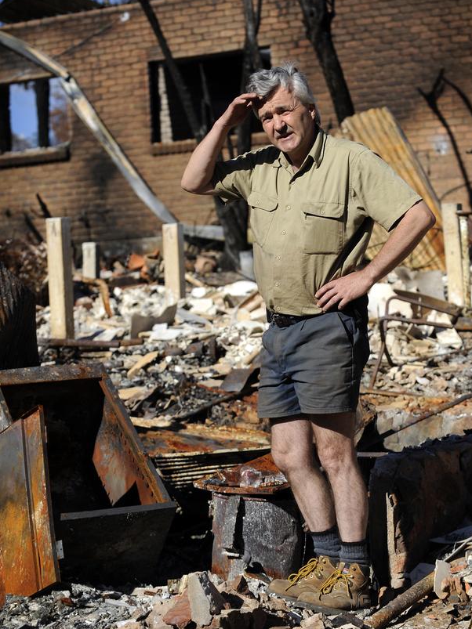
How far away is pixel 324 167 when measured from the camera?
343 cm

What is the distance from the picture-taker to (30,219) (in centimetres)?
1524

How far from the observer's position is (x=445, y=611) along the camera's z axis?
351 centimetres

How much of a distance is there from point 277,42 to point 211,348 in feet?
24.6

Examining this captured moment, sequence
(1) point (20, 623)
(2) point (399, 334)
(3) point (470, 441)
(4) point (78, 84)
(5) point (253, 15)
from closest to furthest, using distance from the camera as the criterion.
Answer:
(1) point (20, 623) < (3) point (470, 441) < (2) point (399, 334) < (5) point (253, 15) < (4) point (78, 84)

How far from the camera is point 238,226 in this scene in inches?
494

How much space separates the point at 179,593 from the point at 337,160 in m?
2.10

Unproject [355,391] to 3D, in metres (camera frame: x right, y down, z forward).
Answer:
(0.53, 0.34, 3.43)

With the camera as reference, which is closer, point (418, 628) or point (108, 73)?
point (418, 628)

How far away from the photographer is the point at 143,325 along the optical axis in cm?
882

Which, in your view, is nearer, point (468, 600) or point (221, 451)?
point (468, 600)

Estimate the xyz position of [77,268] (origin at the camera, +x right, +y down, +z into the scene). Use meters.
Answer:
(-2.87, -0.84, 14.13)

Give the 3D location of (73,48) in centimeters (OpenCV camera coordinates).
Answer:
(-302, -493, 1454)

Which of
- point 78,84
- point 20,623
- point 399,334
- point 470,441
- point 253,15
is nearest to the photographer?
point 20,623

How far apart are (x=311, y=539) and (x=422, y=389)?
8.97 feet

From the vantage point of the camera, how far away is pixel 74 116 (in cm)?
1470

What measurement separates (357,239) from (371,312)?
5.11 metres

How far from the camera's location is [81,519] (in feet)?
11.6

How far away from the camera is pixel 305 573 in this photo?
3.58 meters

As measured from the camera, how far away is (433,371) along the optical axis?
22.5 feet

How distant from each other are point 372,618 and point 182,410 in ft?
11.1

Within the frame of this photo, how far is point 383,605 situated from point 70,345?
17.2 feet
